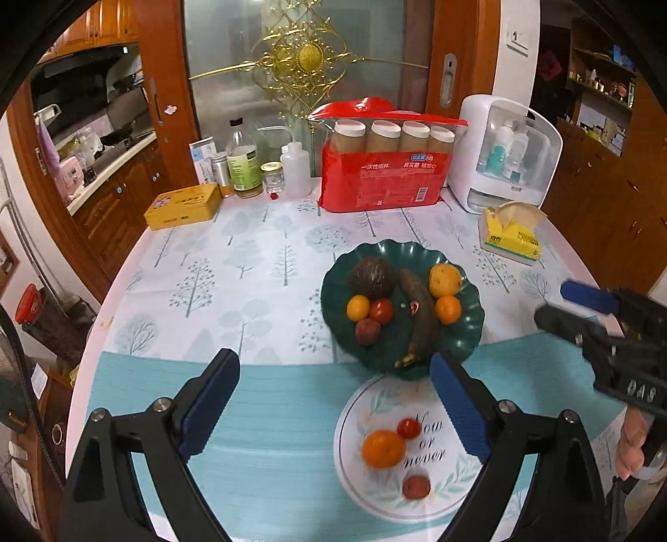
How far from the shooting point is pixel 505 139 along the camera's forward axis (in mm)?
449

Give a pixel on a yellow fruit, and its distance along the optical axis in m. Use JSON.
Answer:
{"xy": [445, 280], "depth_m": 0.339}

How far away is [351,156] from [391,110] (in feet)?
0.409

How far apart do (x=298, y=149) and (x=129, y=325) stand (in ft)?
1.572

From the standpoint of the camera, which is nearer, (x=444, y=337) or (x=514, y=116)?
(x=444, y=337)

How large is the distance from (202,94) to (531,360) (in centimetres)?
87.2

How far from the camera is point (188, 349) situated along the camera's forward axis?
315mm

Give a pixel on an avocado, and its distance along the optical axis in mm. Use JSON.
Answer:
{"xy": [372, 277], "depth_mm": 335}

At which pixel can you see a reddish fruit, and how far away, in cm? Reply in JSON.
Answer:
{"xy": [416, 487], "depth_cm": 18.7}

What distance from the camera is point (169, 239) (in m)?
0.477

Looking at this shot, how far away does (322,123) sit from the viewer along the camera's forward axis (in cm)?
36.9

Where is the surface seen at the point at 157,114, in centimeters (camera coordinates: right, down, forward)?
(-45.3, -43.7, 43.8)

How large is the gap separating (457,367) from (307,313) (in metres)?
0.282

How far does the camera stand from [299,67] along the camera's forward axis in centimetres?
43.5

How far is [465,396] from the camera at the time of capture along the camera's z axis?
76 mm

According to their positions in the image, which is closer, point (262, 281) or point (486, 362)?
point (486, 362)

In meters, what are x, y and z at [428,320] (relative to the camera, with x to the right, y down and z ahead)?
(0.124, 0.049, 0.311)

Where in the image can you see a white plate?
(442, 492)

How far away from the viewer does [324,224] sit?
1.632 feet

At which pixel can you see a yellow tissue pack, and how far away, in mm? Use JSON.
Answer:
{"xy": [513, 235], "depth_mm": 408}

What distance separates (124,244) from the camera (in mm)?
1112

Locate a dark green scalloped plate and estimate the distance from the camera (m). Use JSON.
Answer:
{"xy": [467, 329], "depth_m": 0.320}
